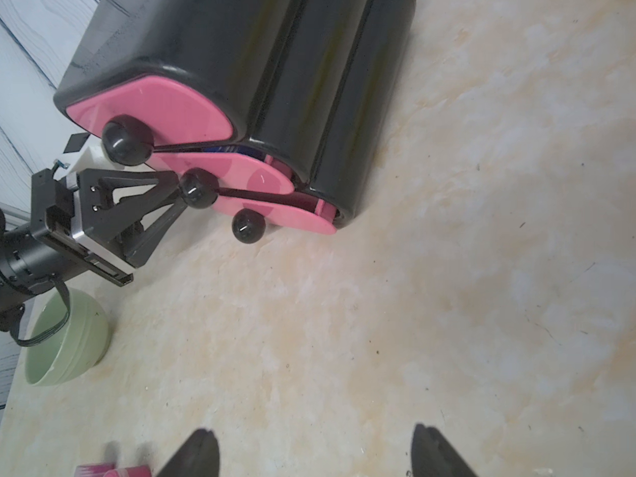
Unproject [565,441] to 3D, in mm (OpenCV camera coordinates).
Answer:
(122, 93, 169)

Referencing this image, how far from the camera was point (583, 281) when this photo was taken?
0.19 metres

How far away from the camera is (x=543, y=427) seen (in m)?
0.18

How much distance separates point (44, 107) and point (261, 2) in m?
0.53

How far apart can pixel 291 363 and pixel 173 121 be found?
0.18 metres

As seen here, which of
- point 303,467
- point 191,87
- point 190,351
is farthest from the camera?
point 190,351

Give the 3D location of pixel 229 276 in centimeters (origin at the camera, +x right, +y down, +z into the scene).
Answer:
(-9.1, 3.7, 35.1)

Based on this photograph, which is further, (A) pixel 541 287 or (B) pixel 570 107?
(B) pixel 570 107

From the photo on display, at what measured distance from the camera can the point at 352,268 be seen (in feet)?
0.89

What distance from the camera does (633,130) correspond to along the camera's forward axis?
0.20 meters

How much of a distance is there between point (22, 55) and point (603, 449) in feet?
2.32

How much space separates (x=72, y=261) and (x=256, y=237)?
152 mm

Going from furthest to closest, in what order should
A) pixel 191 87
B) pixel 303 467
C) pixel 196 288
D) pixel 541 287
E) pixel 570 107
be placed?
1. pixel 196 288
2. pixel 303 467
3. pixel 570 107
4. pixel 541 287
5. pixel 191 87

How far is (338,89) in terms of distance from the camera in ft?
0.83

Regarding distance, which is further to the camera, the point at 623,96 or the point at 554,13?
the point at 554,13

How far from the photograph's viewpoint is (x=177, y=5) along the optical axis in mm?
170

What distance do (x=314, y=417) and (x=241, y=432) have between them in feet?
0.24

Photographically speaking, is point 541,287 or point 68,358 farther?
point 68,358

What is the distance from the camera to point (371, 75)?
0.26m

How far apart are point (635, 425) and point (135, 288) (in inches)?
19.18

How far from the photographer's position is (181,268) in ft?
1.33

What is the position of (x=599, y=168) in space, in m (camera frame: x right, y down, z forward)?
(0.162, -0.038, 0.198)

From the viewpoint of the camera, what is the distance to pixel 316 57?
8.79 inches
